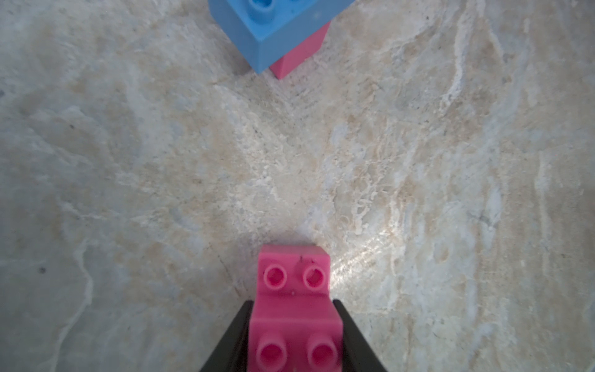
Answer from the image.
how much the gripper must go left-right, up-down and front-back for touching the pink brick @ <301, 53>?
Right: 0.4 cm, up: 9.8 cm and forward: 6.4 cm.
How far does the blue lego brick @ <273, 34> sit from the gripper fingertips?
Around 10.5 cm.
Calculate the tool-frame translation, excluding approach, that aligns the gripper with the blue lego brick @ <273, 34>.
Left: 0.7 cm and up: 10.1 cm.
